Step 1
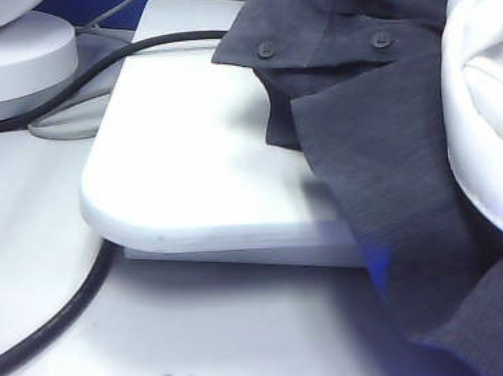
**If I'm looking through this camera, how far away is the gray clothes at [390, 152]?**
0.267 metres

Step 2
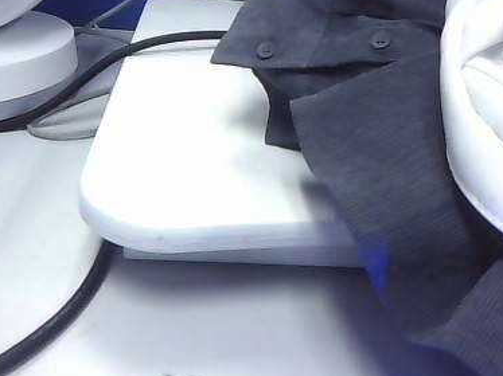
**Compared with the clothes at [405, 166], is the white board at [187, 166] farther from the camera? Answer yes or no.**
Yes

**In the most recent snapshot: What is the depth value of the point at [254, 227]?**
0.306 metres

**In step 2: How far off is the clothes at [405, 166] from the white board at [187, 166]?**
0.133 metres

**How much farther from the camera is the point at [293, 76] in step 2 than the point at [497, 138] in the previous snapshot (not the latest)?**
0.111 metres

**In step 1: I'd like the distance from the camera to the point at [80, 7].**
0.695 metres

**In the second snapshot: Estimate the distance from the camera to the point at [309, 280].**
0.353 metres

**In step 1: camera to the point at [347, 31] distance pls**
0.334 metres

